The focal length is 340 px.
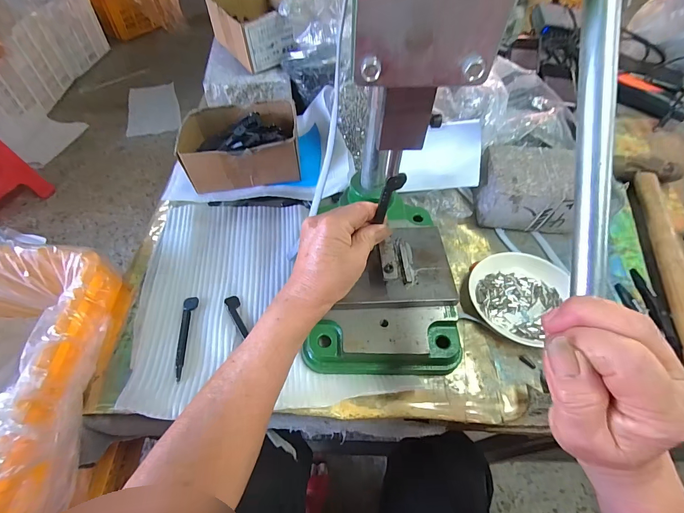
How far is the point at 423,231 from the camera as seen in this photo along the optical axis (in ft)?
1.290

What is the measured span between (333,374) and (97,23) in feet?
6.934

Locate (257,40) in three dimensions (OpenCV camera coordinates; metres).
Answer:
(-0.126, -0.319, 0.502)

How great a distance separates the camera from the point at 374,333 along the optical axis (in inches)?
13.09

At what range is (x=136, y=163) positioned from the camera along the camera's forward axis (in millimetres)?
1248

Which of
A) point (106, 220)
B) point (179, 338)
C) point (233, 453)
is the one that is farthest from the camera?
point (106, 220)

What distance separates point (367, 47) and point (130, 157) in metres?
1.384

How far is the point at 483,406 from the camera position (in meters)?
0.328

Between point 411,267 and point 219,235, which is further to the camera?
point 219,235

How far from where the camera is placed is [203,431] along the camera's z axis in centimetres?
22.3

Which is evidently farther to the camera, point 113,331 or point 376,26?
point 113,331

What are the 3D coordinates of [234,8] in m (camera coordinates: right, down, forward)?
(-0.179, -0.407, 0.557)

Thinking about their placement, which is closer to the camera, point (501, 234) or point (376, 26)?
point (376, 26)

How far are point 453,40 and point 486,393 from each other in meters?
0.304

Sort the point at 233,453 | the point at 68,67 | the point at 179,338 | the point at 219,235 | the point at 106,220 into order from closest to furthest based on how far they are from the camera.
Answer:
1. the point at 233,453
2. the point at 179,338
3. the point at 219,235
4. the point at 106,220
5. the point at 68,67

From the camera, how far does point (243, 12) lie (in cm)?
56.7

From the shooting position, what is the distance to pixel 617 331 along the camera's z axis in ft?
0.546

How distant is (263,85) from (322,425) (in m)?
0.494

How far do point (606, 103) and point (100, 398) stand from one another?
1.508 ft

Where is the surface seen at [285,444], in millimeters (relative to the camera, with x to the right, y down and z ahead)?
(-61, 201, 348)

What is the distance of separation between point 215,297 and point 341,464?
1.798 ft

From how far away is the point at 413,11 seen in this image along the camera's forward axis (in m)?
0.170

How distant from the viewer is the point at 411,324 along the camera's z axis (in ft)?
1.107
